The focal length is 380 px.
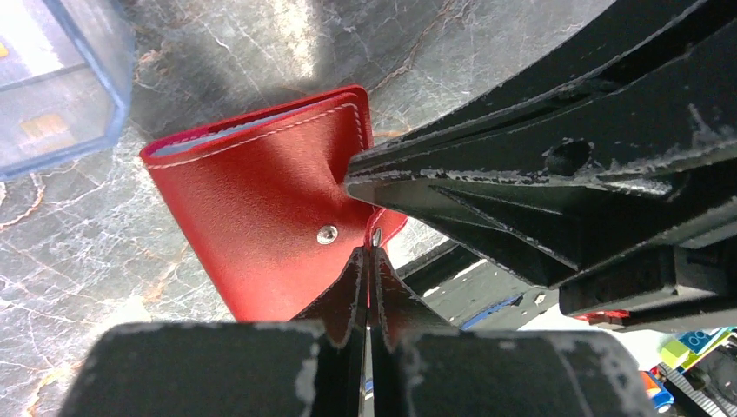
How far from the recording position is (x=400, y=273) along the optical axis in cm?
21.9

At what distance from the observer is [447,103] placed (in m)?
0.164

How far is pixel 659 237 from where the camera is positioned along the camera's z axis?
3.13 inches

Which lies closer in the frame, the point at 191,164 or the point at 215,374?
the point at 215,374

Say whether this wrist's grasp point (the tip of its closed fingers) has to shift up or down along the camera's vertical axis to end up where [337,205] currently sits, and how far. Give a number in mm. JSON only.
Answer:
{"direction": "up", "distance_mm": 20}

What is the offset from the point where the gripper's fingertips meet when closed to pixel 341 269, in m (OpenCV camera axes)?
(-0.013, 0.008, 0.014)

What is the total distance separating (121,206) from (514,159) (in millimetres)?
127

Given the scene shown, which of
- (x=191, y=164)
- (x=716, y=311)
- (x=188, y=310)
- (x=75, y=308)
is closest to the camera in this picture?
(x=716, y=311)

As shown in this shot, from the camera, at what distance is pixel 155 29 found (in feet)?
0.347

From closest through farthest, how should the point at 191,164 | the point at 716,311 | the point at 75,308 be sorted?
1. the point at 716,311
2. the point at 191,164
3. the point at 75,308

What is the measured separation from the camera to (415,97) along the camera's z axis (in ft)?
0.510

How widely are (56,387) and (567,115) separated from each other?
214 millimetres

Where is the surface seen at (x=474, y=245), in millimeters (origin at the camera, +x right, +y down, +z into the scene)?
(35, 12, 131)

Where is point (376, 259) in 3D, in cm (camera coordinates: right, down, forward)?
(0.1, 1.7, 12.8)

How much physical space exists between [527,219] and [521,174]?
0.104 feet

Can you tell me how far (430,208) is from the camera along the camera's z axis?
129 millimetres

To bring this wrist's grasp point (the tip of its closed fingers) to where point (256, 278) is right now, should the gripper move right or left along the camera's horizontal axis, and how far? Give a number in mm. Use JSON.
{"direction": "left", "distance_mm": 45}

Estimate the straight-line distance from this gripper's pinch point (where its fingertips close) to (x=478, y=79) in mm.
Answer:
90

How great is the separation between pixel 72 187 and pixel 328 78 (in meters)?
0.091

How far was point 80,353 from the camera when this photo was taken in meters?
0.153

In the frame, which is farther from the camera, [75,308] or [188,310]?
[188,310]

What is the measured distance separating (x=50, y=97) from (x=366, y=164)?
0.303 ft

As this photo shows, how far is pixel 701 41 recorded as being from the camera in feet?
0.221

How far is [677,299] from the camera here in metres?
0.088

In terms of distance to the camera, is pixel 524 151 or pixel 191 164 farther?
pixel 191 164

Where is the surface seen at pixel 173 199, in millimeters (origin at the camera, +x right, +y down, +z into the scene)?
(-67, -4, 124)

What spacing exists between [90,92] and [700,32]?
5.77 inches
